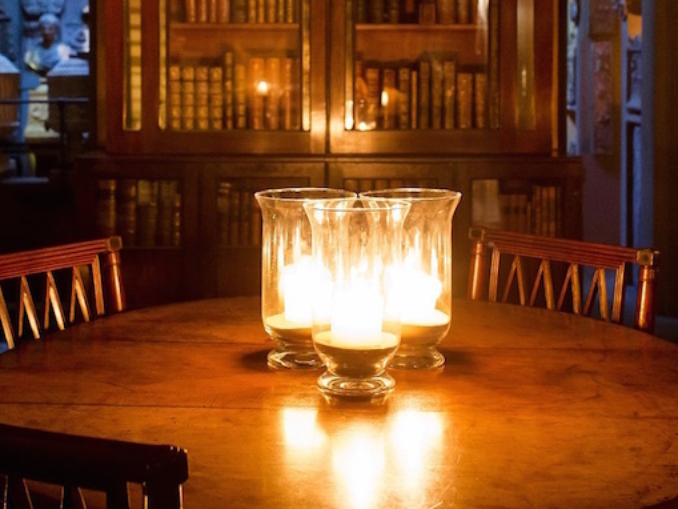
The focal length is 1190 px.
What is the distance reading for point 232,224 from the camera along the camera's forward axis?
419 centimetres

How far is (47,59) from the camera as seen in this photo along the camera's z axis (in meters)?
9.29

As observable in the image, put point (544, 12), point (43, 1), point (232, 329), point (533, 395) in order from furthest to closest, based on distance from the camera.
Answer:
point (43, 1), point (544, 12), point (232, 329), point (533, 395)

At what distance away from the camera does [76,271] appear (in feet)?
7.80

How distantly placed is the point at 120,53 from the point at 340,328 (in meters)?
2.85

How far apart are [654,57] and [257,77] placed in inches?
96.0

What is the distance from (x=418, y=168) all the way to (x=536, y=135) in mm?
436

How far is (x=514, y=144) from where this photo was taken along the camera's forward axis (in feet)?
13.8

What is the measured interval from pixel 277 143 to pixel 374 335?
8.99ft

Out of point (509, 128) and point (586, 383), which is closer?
point (586, 383)

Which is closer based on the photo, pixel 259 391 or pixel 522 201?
pixel 259 391

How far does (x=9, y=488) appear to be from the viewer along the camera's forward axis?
2.94 feet

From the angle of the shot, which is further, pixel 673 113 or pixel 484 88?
pixel 673 113

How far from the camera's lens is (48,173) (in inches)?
270

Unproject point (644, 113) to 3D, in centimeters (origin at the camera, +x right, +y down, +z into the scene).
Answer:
(154, -71, 604)

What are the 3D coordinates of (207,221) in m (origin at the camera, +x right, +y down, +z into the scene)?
(-0.46, -0.11, 4.16)

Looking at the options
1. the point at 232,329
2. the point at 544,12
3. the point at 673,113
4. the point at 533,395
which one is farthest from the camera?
the point at 673,113

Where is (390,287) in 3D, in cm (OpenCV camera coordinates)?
(7, 4, 156)

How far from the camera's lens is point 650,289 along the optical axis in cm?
217

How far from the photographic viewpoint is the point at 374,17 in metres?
4.24

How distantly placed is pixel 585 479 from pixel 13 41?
8.90m

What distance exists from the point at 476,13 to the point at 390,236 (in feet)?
9.36

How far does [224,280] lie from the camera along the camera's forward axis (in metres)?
4.19
